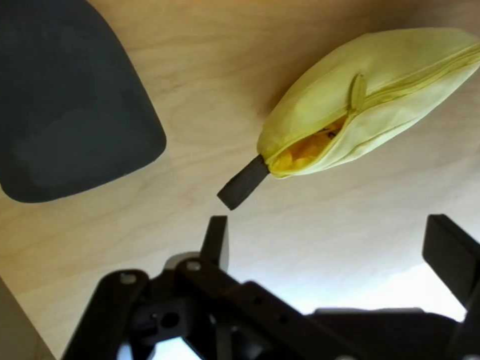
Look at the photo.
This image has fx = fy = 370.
Input: Not the length, the width: how wide is the yellow bag seen at x=377, y=100? Tell me briefly.
Output: Somewhere near 7.9 cm.
Input: What is the depth value of the dark spatula seen at x=58, y=109? Tell me briefly.
Output: I'd say 20.4 cm.
Input: The yellow bag seen at x=377, y=100 — depth? Tell me briefly.
Output: Depth: 25.7 cm.
